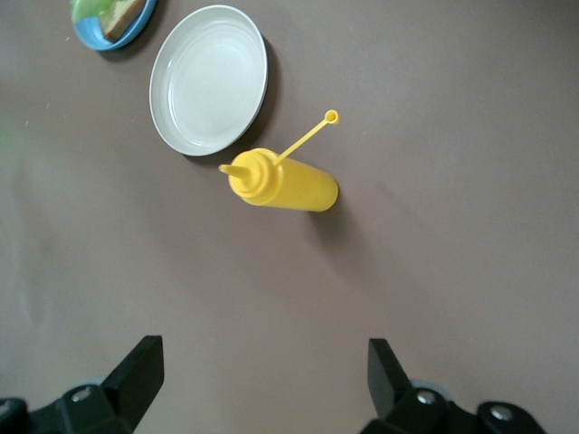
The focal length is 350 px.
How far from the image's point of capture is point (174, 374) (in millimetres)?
504

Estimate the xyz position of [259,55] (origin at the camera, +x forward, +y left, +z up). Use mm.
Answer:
(437, 41, 204)

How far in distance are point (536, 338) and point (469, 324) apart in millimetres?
54

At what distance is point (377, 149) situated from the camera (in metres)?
0.380

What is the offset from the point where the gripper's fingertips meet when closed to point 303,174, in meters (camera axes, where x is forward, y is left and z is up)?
(0.157, -0.021, 0.100)

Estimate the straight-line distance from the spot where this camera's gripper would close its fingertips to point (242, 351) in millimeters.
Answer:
313

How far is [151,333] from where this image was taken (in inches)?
20.72

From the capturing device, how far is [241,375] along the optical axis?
0.452 metres

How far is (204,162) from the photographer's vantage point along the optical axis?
1.597 ft

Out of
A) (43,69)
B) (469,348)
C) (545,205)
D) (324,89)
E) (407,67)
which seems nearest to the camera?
(545,205)

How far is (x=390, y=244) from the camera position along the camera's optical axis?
37.1cm

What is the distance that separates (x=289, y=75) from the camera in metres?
0.430

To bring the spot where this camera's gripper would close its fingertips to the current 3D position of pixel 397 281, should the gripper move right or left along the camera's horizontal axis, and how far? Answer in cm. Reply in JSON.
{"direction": "right", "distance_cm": 12.2}

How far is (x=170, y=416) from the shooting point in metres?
0.506

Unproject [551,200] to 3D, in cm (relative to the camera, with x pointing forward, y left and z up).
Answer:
(31.0, -23.2, 1.6)

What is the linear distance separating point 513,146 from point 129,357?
13.82 inches

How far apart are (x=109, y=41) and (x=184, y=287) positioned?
415mm

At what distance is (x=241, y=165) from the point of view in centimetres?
27.6

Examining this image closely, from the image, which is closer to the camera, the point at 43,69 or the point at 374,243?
the point at 374,243

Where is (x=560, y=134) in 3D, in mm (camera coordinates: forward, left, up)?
(308, -238, 75)

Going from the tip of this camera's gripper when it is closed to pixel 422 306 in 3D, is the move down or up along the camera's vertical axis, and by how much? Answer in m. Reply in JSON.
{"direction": "down", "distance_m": 0.031}

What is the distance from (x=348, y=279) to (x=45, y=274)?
588 millimetres

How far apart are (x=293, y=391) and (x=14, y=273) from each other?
637mm

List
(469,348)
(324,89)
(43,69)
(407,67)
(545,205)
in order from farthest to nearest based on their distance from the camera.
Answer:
(43,69), (324,89), (407,67), (469,348), (545,205)

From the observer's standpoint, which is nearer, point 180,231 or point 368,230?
point 368,230

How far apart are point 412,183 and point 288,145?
15.5 cm
